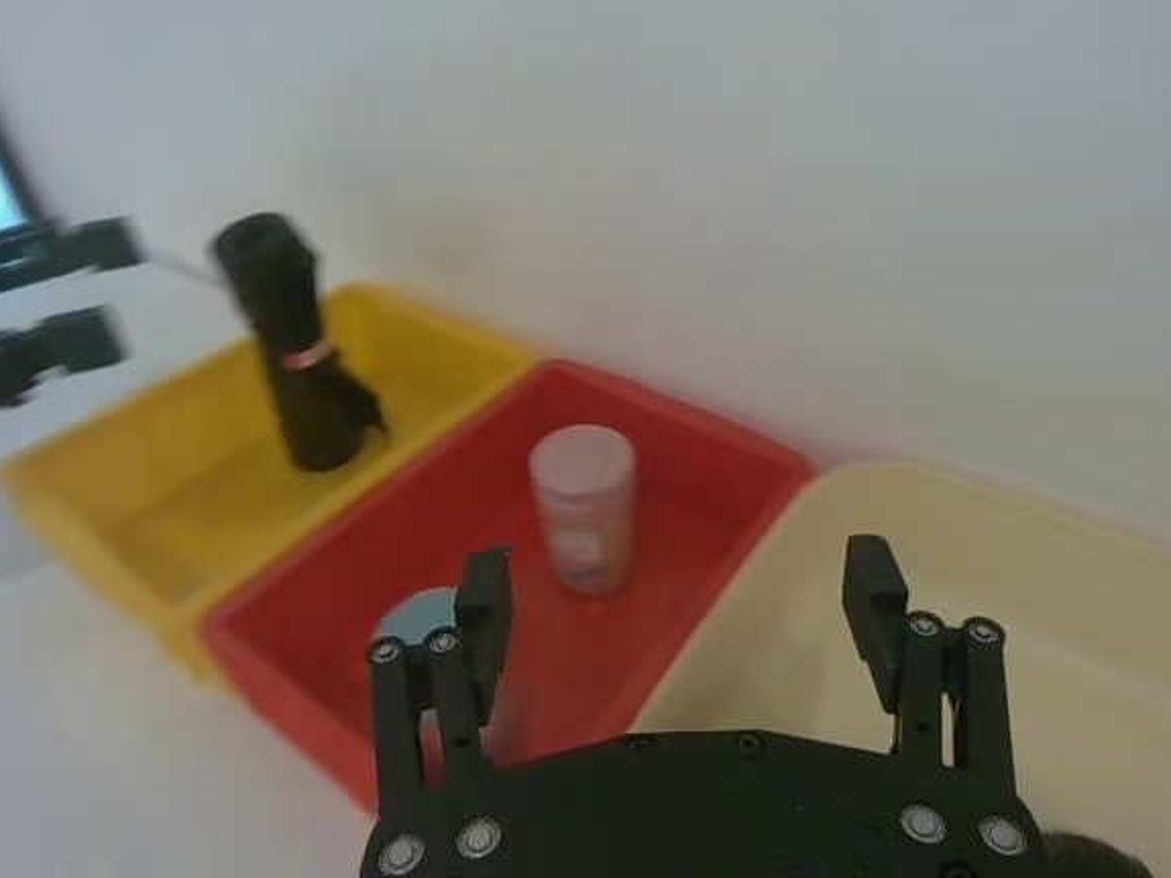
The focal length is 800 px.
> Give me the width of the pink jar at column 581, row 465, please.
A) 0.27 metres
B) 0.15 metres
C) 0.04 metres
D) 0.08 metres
C)
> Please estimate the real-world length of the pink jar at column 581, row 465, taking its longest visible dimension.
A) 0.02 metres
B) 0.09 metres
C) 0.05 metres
B)
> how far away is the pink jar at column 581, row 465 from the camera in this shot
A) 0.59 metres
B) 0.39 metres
B)
